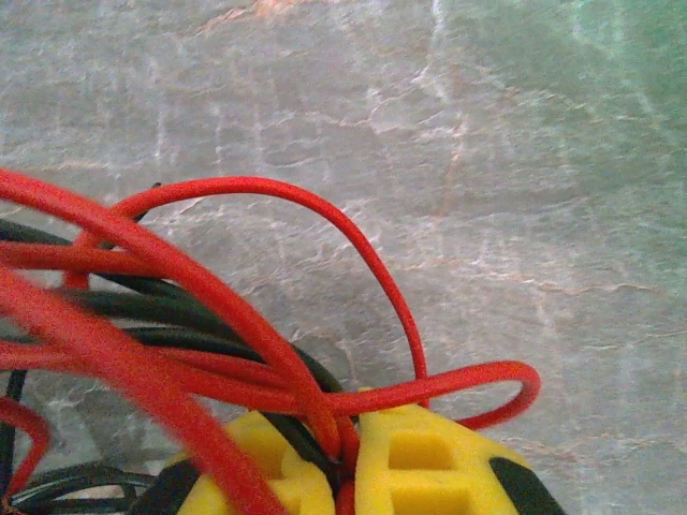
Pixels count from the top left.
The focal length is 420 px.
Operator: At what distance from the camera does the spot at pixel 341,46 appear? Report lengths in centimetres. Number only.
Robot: 15.6
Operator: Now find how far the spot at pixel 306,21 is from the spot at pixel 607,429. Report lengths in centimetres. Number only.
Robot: 17.9
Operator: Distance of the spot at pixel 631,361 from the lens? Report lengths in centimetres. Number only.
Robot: 14.2
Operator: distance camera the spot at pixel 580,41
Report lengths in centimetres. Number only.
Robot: 15.8
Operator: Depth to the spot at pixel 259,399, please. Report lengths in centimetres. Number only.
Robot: 6.2
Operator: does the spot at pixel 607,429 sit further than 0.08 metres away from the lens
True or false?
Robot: true
